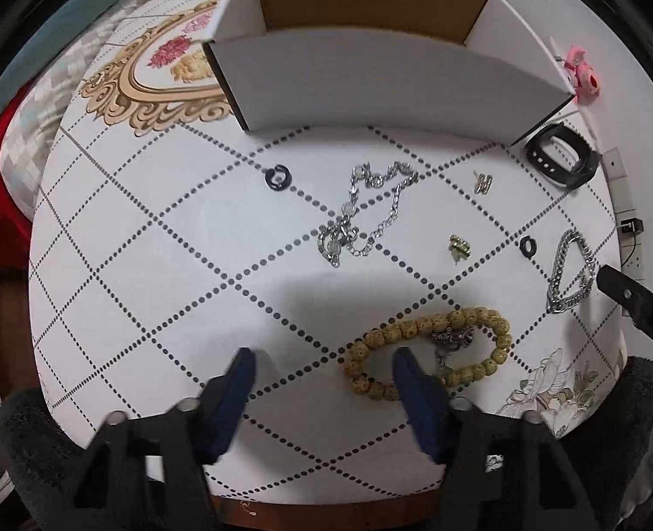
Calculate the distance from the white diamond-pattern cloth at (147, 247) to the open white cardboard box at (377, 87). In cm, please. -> approximately 15.0 cm
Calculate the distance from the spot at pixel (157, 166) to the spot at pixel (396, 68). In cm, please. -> approximately 14.7 cm
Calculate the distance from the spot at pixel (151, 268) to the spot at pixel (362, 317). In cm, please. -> approximately 12.2 cm
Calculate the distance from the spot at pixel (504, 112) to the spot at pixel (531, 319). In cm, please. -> approximately 12.7 cm
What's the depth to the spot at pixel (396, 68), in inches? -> approximately 3.5 in
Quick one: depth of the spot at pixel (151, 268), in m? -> approximately 0.130 m
